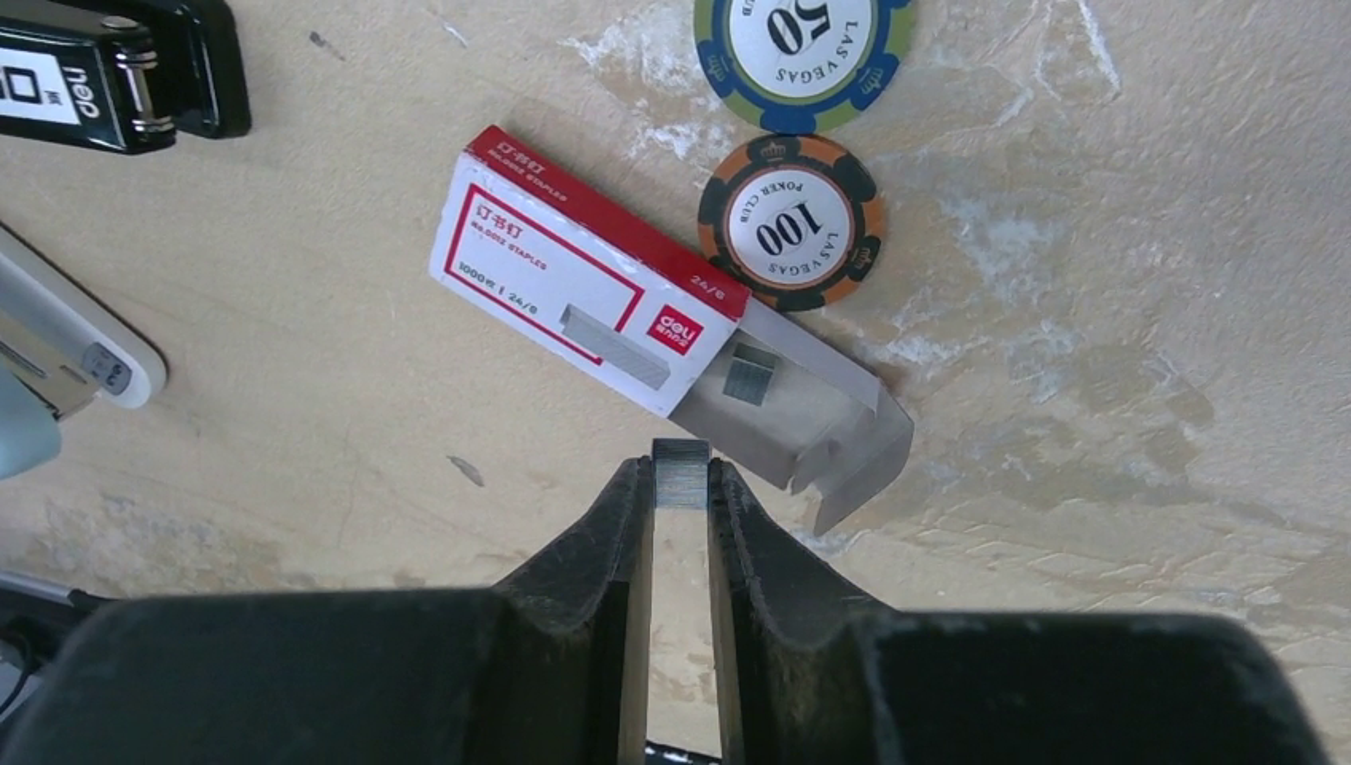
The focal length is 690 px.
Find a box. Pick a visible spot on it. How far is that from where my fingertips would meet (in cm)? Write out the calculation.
Where the fingertips would meet: at (679, 514), depth ≈ 14.8 cm
Box: at (547, 254), depth ≈ 15.0 cm
Forward = object depth − fingertip depth = 15.0 − 14.8 = 0.2 cm
Right of the fingertips ≈ -2.9 cm
Down from the fingertips ≈ -5.6 cm
Straight-line distance = √(forward² + right² + down²) = √(0.2² + (-2.9)² + (-5.6)²) = 6.3 cm
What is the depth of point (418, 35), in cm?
14.7
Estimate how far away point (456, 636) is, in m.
0.033
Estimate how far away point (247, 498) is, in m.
0.262
